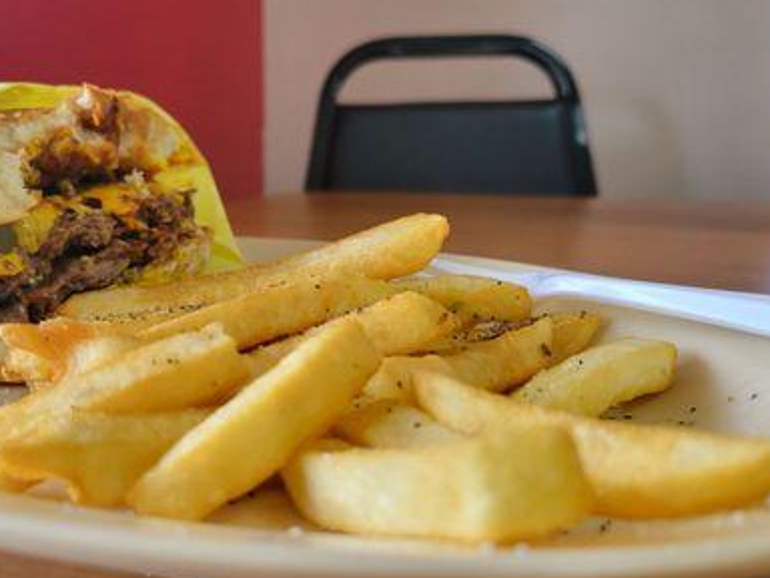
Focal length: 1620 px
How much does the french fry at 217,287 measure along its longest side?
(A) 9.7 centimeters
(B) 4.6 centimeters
A
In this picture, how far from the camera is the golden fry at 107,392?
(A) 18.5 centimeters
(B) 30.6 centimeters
B
